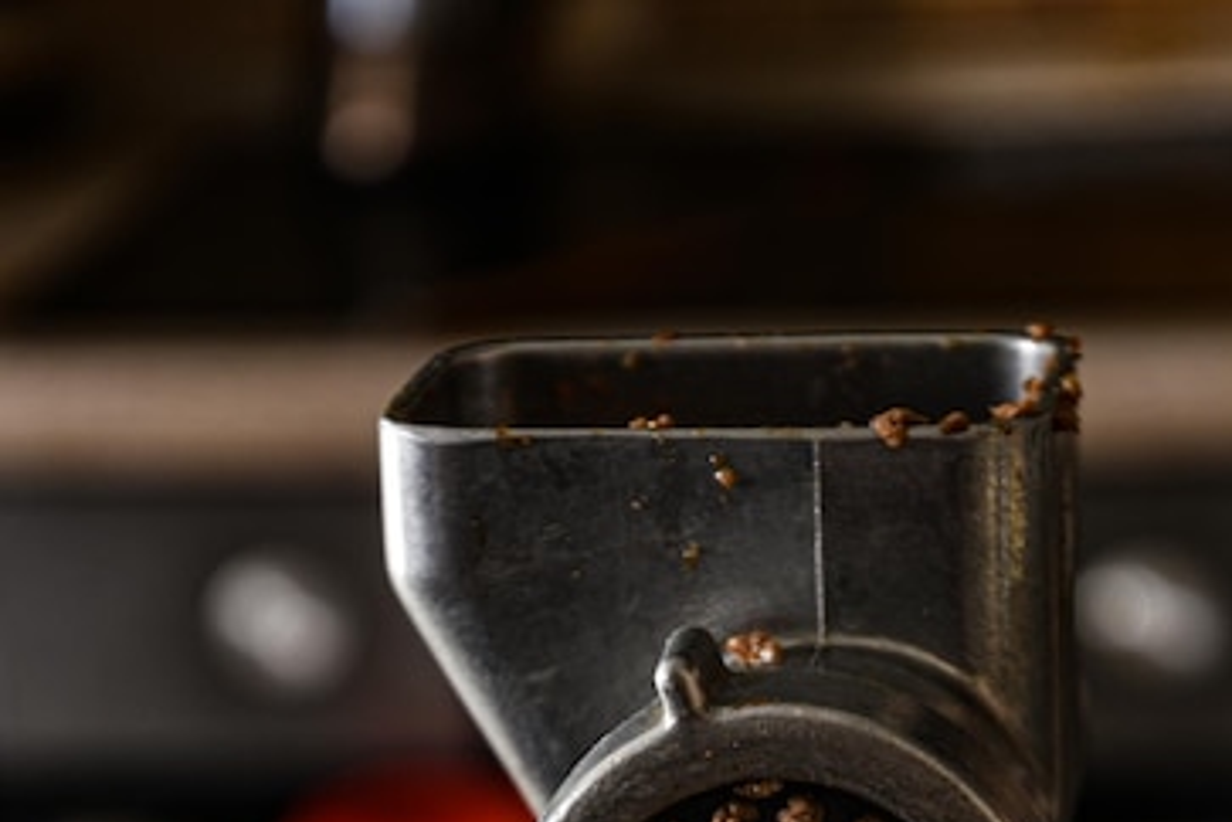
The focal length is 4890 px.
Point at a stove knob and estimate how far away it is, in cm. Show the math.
Pixel: (283, 623)
Opposite edges: (215, 568), (347, 677)
Apparent size = sqrt((347 - 215)^2 + (677 - 568)^2) = 171 px
Actual size: about 5.0 cm
Depth = focal length * actual size / apparent size = 4890 * 5.0 / 171 = 143.0 cm
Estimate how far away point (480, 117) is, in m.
1.694
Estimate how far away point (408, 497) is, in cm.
89.4
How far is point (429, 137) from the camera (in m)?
1.681
